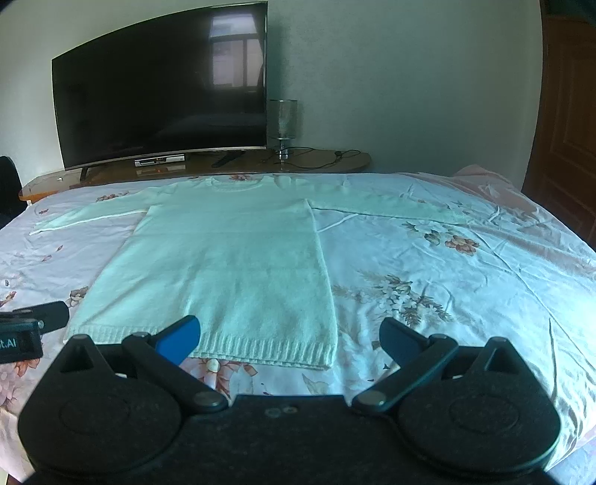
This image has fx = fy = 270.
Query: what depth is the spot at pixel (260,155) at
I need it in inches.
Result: 48.4in
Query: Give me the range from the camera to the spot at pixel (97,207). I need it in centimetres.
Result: 61.0cm
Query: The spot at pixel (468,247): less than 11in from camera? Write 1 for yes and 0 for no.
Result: 0
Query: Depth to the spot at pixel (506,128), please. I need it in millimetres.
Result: 1196mm
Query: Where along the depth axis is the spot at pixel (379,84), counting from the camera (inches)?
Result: 46.4in
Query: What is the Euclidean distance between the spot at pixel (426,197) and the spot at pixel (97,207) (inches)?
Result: 34.1in
